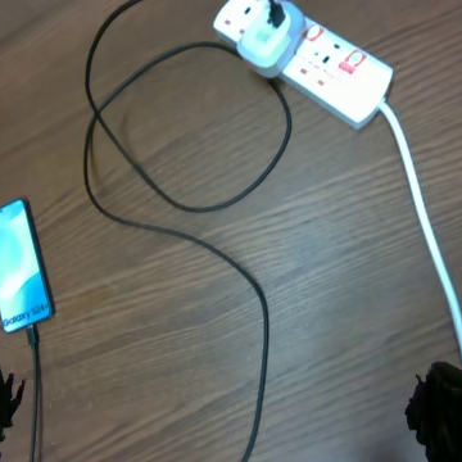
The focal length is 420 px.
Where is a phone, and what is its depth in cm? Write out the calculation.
Position in the image: (8, 229)
Endpoints: (1, 208), (30, 324)
Apparent size = √((30 − 1)² + (324 − 208)²) = 120 px
Actual size ≈ 15.5 cm
Depth = focal length × actual size ÷ apparent size = 420 × 15.5 ÷ 120 = 54.2 cm
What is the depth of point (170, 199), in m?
0.480
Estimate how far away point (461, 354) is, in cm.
37.9
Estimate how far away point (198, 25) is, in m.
0.502
